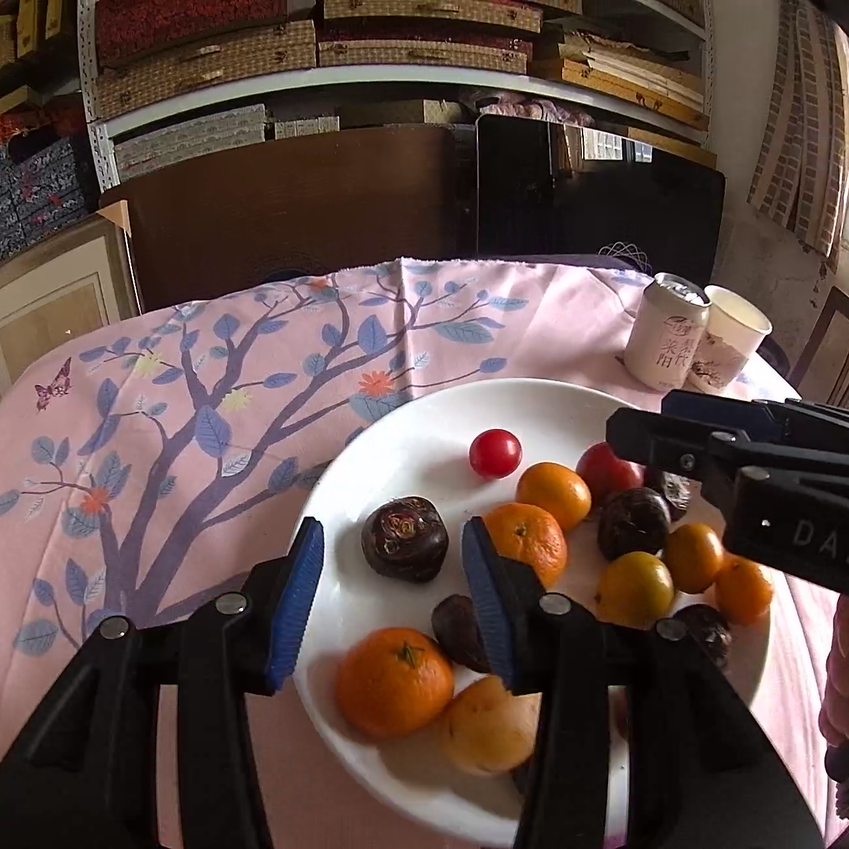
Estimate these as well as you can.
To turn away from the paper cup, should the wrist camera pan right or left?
left
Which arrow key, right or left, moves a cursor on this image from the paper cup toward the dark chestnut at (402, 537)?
left
